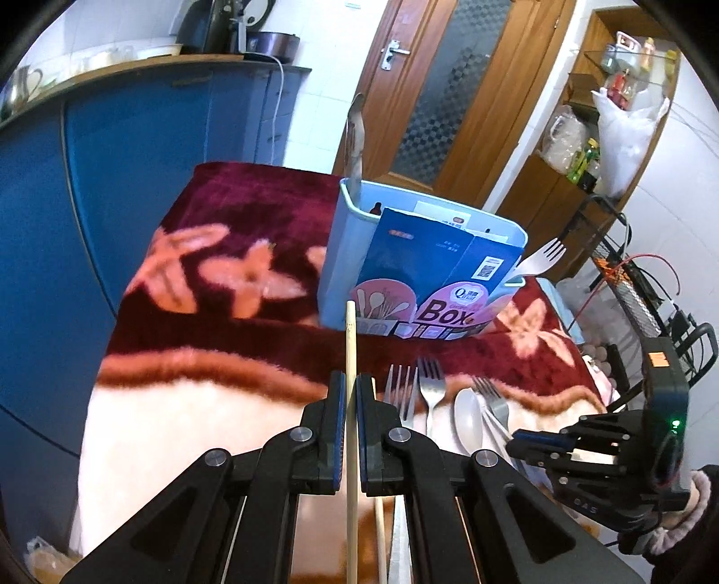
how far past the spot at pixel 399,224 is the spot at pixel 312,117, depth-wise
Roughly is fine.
1046 millimetres
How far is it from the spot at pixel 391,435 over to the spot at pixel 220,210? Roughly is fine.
322 millimetres
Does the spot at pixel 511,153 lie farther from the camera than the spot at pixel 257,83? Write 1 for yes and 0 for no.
1
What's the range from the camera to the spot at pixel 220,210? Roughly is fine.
298 millimetres
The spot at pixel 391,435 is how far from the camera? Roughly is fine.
79 millimetres
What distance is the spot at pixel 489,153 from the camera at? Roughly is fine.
1183 millimetres
